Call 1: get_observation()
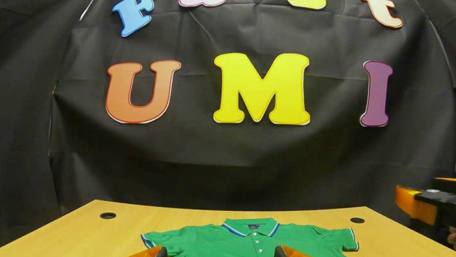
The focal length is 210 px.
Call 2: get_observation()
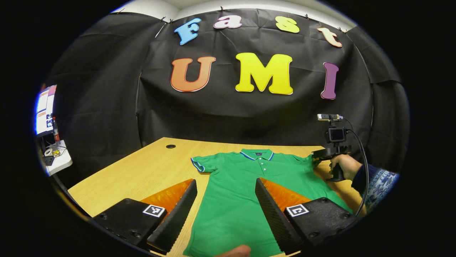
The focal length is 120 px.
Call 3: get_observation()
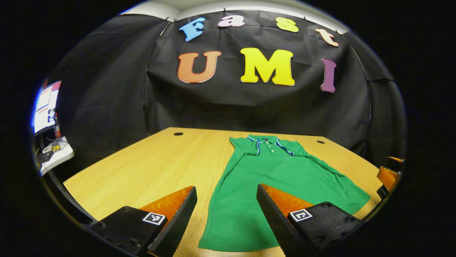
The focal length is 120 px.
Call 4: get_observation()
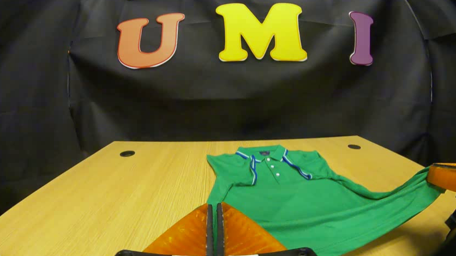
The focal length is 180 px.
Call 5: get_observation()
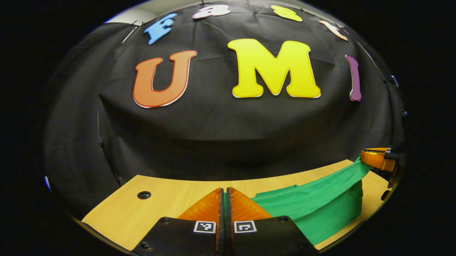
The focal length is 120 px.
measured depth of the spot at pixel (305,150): 16.7 inches
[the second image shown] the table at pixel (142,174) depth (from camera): 11.7 inches
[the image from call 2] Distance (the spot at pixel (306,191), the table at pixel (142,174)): 21.7 inches
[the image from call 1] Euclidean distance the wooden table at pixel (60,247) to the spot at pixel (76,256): 2.5 inches
